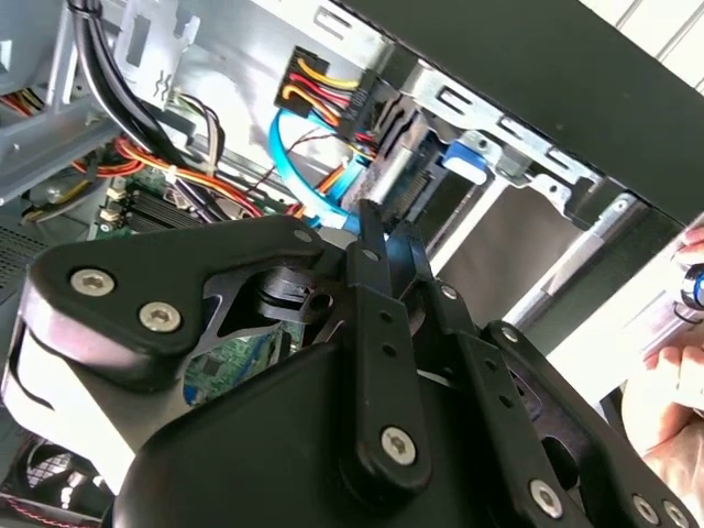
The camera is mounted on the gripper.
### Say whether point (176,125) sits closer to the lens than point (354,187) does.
No

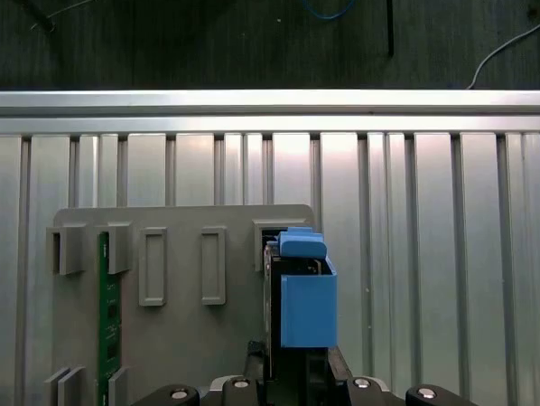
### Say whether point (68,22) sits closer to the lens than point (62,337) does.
No

